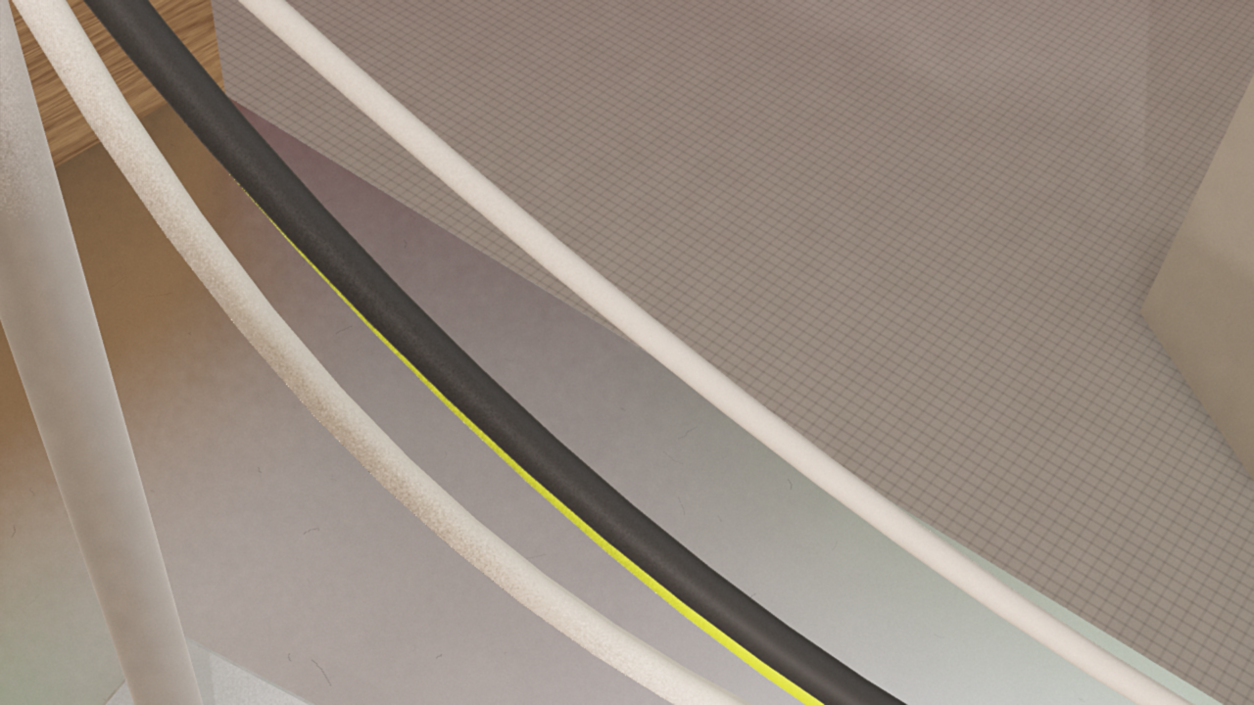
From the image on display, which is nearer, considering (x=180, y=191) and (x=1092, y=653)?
(x=1092, y=653)

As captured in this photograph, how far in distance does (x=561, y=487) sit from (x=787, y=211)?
168.4 centimetres

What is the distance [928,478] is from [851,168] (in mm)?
532

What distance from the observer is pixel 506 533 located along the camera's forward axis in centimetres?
56.8

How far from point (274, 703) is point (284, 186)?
0.989 ft

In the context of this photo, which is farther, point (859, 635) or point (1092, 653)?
point (859, 635)

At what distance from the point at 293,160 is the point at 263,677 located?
0.29 meters

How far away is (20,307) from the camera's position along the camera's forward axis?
294mm

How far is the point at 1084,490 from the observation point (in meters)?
1.63

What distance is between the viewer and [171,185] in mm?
257

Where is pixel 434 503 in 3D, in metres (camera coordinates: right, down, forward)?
(-0.038, 0.030, 0.283)

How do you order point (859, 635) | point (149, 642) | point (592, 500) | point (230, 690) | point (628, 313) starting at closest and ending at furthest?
point (628, 313)
point (592, 500)
point (149, 642)
point (230, 690)
point (859, 635)

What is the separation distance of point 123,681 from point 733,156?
1563mm

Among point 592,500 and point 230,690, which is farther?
point 230,690

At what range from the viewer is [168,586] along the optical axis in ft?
1.27

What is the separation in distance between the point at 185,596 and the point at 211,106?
34.4cm

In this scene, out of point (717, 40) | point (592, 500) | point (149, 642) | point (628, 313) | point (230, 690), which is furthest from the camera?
point (717, 40)

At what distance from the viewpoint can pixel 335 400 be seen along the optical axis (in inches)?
10.87

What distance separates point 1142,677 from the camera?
0.731 ft

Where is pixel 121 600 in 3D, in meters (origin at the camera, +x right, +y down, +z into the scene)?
(-0.130, 0.064, 0.373)

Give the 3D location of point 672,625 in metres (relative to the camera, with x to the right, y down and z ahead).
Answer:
(0.017, 0.103, 0.546)

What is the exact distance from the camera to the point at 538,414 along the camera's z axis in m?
0.61

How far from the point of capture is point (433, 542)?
563mm
